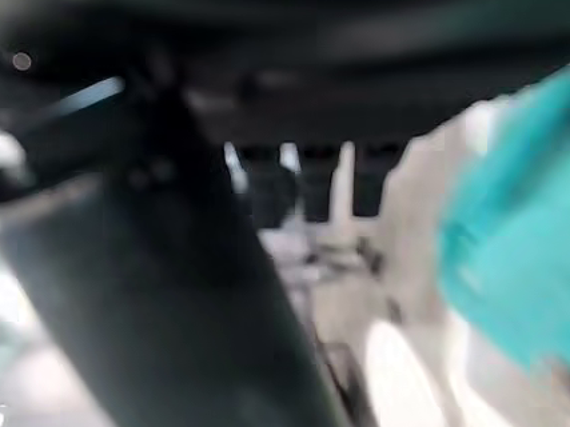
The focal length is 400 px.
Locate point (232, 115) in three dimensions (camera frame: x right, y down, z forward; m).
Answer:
(-0.008, -0.016, 0.069)

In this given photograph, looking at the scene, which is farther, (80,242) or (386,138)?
(386,138)

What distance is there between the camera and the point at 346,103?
0.216 ft

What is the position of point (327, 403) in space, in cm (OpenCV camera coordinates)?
(0.8, 3.4, 7.0)

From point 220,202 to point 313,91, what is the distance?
0.022 m

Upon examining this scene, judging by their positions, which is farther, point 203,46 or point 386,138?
point 386,138

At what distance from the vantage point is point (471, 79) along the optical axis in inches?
2.37

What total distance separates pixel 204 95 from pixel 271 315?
3.5 centimetres

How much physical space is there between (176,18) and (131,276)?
32 millimetres

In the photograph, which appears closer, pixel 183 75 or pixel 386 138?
pixel 183 75

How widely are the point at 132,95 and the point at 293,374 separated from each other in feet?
0.151

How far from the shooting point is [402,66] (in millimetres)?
57

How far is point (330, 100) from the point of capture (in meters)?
0.065

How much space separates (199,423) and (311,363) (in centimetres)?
2.0

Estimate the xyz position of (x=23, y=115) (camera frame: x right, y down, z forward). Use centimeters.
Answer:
(-3.1, -1.1, 5.1)

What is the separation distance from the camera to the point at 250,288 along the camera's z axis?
0.195 ft

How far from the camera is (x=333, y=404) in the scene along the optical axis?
0.072 metres

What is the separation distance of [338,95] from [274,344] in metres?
0.040

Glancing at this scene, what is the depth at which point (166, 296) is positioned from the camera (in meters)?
0.054

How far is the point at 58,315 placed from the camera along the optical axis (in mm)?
55

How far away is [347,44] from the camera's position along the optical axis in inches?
2.10
